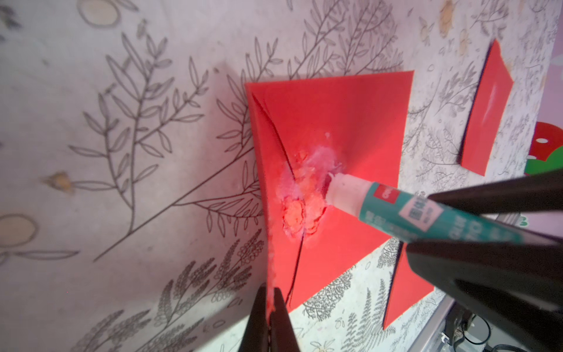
> For this image, is pixel (134, 71) less than 0.03 metres away from the camera?
No.
> I'd like to know the distance between pixel (134, 71) and pixel (164, 149). [m] Reply in plain English.
The distance of pixel (134, 71) from pixel (164, 149) is about 0.020 metres.
> please estimate depth for pixel (200, 225)
[m] Reply in plain English.
In this image, the depth of pixel (200, 225) is roughly 0.071 metres.
> Tell me the distance between pixel (200, 225) and pixel (271, 288). [m] Reply in plain English.
The straight-line distance between pixel (200, 225) and pixel (271, 288) is 0.045 metres.
> how much behind pixel (164, 149) is pixel (339, 160)
[m] Reply in plain English.
The depth of pixel (339, 160) exceeds that of pixel (164, 149) by 0.039 metres.
